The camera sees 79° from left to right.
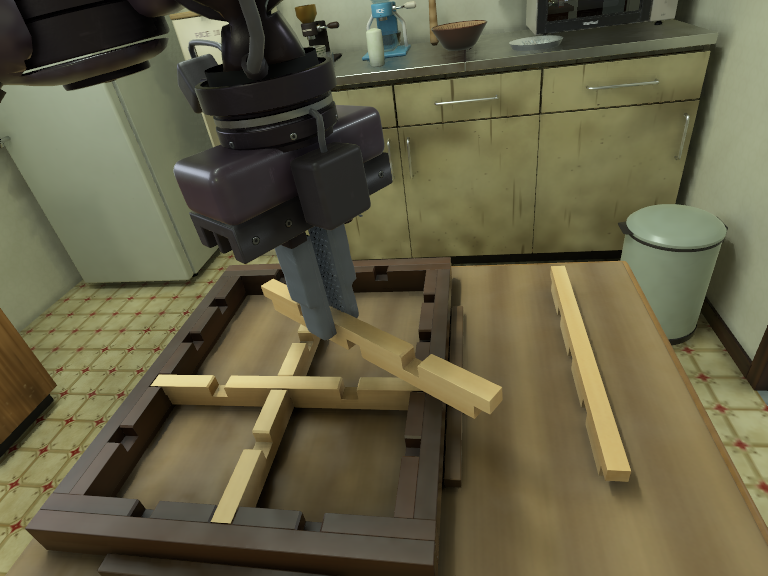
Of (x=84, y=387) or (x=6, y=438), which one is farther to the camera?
(x=84, y=387)

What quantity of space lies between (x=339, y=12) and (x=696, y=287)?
170.1 cm

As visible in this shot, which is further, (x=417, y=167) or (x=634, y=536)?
(x=417, y=167)

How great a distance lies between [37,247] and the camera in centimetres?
209.2

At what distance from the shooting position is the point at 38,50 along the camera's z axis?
18.7 centimetres

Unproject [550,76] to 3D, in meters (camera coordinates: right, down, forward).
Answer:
(0.529, -0.672, 1.481)

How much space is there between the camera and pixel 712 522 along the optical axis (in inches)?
9.54

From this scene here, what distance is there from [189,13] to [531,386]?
6.308ft

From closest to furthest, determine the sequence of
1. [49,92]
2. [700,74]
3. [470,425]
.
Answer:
1. [470,425]
2. [700,74]
3. [49,92]

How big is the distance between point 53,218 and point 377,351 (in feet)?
7.395

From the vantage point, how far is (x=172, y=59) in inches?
79.33

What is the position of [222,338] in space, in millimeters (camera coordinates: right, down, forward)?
(-148, 46, 428)

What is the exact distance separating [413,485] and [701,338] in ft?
5.070

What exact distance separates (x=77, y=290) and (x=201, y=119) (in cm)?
101.5

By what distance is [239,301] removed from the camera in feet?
1.534

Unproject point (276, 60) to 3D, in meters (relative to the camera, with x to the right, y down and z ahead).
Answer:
(-0.048, -0.101, 0.207)

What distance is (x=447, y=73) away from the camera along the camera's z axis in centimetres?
150.6

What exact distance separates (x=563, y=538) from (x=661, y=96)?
162.5 cm

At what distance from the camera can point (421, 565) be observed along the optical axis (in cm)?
22.1

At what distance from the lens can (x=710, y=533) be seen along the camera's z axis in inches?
9.37

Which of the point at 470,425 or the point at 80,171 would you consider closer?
the point at 470,425

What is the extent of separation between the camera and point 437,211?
5.916 ft

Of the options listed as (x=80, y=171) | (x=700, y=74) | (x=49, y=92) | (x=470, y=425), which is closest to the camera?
(x=470, y=425)
